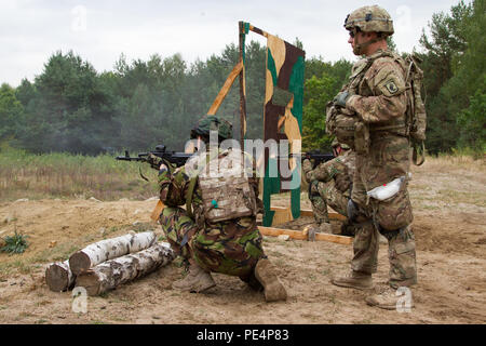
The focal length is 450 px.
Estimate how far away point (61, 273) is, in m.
3.576
